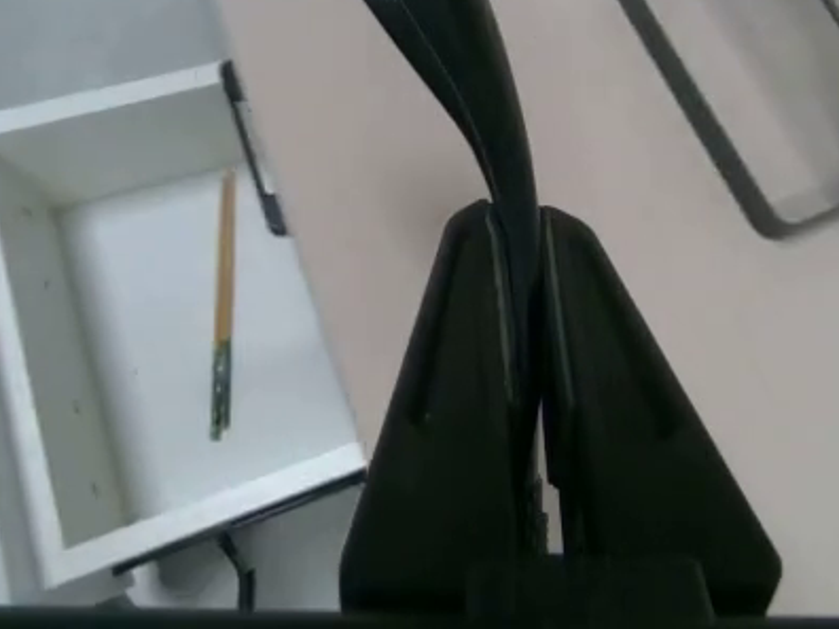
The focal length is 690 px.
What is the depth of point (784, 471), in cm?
24.8
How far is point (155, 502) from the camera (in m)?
0.57
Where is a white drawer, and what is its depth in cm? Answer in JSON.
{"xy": [60, 187], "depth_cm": 59.1}
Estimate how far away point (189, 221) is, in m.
0.64
